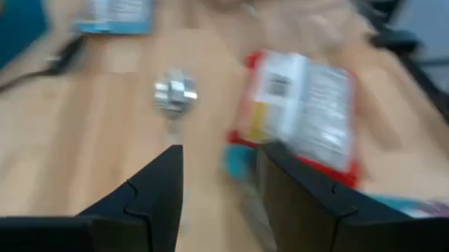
The black spoon seen at x=61, y=60 lies roughly 0.322 meters from the fingertips.
